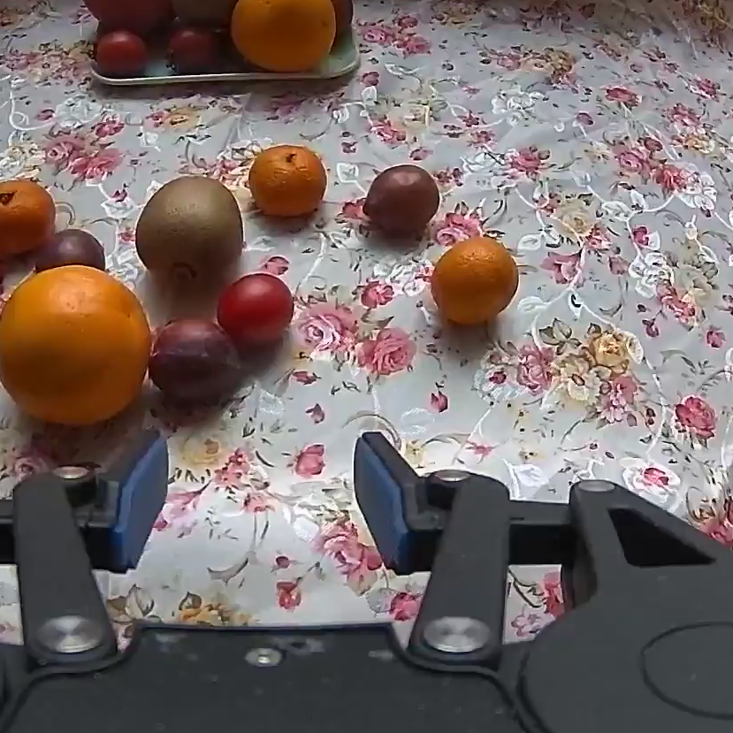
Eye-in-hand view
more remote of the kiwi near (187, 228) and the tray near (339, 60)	tray
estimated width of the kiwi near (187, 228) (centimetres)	4.9
